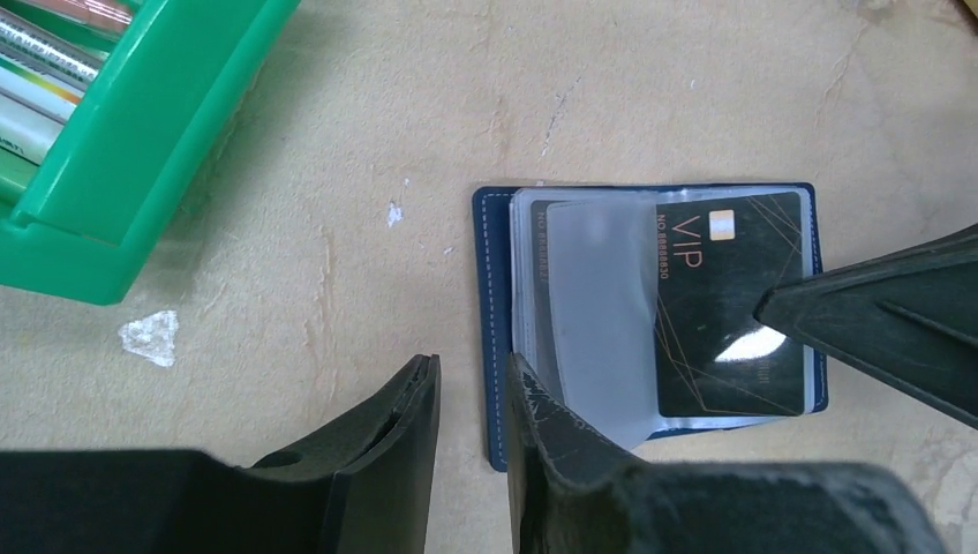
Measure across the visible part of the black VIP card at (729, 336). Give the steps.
Actual size: about 8.4 cm
Endpoints: (727, 198), (731, 414)
Apparent size = sqrt((731 - 727)^2 + (414 - 198)^2) = 216 px
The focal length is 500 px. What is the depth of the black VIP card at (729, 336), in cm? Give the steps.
Depth = focal length * actual size / apparent size = 500 * 8.4 / 216 = 19.4 cm
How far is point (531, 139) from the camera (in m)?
0.189
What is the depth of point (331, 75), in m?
0.169
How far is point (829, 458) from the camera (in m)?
0.232
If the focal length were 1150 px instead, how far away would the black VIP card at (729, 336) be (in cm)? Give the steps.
Depth = focal length * actual size / apparent size = 1150 * 8.4 / 216 = 44.7 cm
